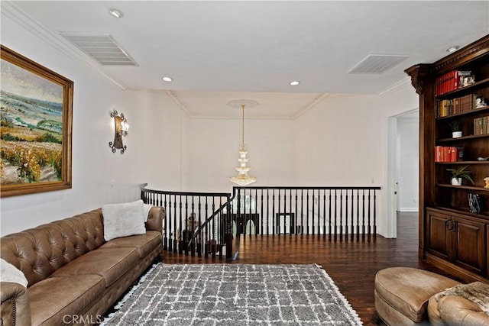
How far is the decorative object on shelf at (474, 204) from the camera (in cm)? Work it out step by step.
Endpoints: (475, 193), (475, 213)
Real size ≈ 25.5 cm
Apparent size = 213 - 193 = 20 px
Focal length ≈ 260 px
Distance = focal length * real size / apparent size = 260 * 25.5 / 20 = 331.5 cm
